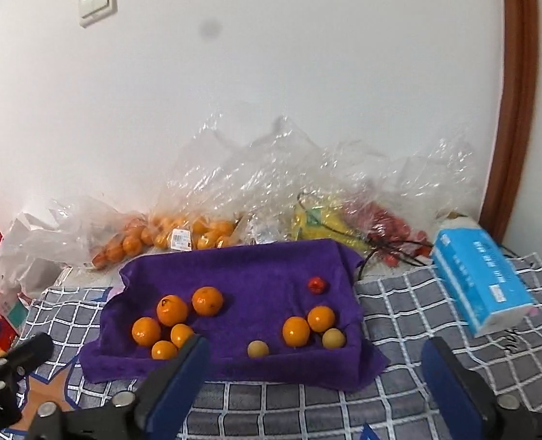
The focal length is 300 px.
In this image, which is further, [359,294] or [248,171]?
[248,171]

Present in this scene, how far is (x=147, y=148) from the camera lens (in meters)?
0.547

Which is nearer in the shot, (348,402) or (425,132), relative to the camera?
(348,402)

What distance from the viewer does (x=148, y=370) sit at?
0.305 metres

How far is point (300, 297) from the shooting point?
0.403m

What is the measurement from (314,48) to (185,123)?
0.264 metres

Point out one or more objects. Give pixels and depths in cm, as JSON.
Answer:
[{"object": "checked cloth", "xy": [407, 409], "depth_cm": 22.7}, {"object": "bagged fruit", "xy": [175, 232], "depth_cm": 53.8}]

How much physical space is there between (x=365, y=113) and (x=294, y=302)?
0.354 metres

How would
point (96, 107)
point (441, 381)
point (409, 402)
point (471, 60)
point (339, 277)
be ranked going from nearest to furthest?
point (441, 381) < point (409, 402) < point (339, 277) < point (471, 60) < point (96, 107)

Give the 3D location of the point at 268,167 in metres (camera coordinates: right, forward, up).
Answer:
(-0.005, 0.506, 0.090)

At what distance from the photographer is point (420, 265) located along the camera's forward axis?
0.413 meters

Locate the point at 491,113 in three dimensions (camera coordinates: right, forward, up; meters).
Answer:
(0.439, 0.466, 0.241)

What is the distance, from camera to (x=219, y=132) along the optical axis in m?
0.447

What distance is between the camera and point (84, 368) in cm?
30.5

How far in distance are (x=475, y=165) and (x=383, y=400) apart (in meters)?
0.526

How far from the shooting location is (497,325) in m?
0.275

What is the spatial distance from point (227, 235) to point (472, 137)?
52.4 cm

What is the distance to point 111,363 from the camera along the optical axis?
0.995ft
